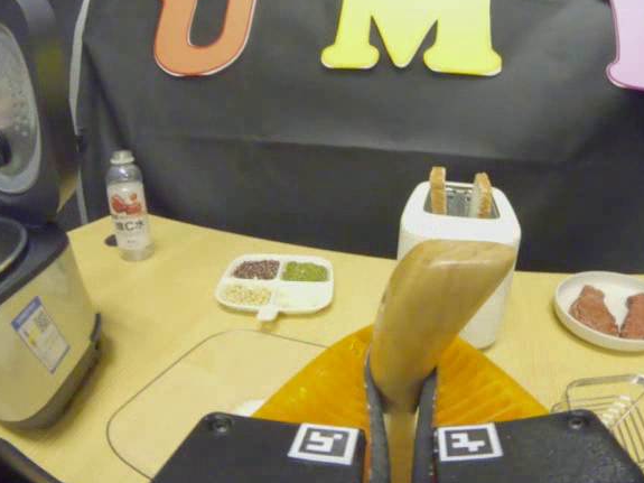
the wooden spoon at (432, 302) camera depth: 9 cm
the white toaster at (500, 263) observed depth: 9 cm
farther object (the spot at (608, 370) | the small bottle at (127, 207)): the small bottle at (127, 207)
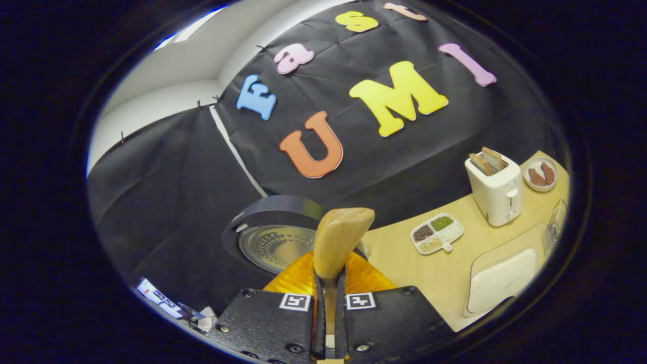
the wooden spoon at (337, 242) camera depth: 9 cm
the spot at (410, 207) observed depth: 66 cm
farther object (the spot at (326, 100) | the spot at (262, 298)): the spot at (326, 100)
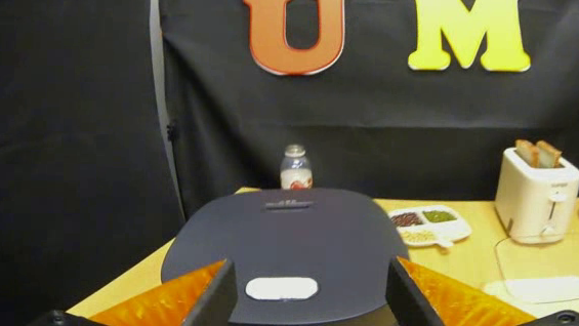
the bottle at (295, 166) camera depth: 60 cm
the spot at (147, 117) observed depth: 87 cm
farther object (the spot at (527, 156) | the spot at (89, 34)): the spot at (89, 34)
